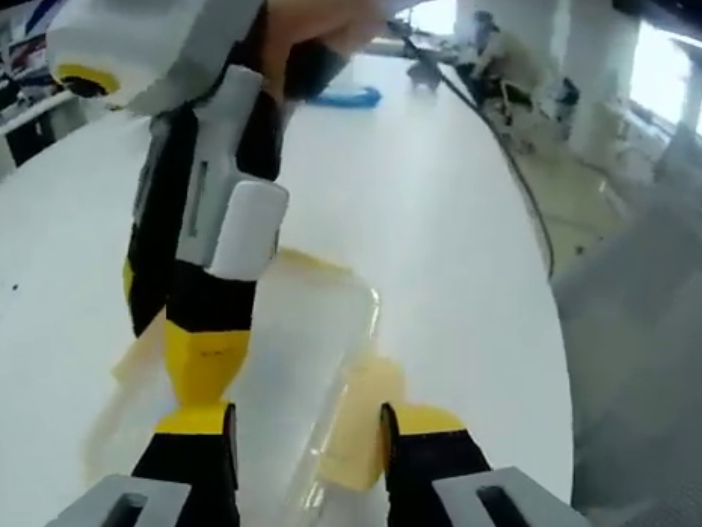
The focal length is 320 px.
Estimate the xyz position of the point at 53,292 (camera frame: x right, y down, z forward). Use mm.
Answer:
(-319, 35, 234)

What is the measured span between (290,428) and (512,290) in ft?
0.768

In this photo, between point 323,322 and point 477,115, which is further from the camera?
point 477,115

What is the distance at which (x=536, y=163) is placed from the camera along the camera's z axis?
2.497 meters

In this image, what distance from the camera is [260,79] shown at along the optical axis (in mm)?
87

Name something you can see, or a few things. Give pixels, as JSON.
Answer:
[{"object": "clear plastic food container", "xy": [283, 388]}, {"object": "white table", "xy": [12, 329]}]

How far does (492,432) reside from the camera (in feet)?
0.612

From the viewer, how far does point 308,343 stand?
235 mm

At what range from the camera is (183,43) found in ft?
0.221

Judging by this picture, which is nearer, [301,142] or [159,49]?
[159,49]

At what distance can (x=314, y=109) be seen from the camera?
0.649 m

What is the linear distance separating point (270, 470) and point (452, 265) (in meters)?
0.240

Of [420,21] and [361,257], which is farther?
[420,21]

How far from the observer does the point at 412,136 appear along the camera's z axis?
0.554 metres

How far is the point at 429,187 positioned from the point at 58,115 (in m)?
3.458

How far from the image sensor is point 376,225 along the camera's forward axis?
13.59 inches

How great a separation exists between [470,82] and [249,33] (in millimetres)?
3316

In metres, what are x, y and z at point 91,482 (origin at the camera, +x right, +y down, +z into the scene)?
(-0.169, 0.155, 0.124)
